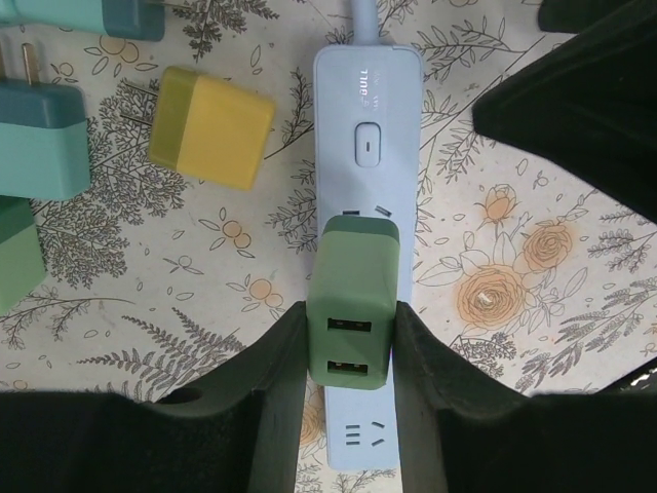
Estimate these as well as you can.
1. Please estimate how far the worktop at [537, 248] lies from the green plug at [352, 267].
about 147 mm
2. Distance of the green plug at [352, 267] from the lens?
about 131 mm
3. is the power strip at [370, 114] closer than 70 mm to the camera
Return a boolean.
false
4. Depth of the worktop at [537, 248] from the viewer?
about 232 mm
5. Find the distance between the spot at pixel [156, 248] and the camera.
about 232 mm
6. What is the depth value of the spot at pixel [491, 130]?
about 140 mm
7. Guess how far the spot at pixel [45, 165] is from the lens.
about 189 mm
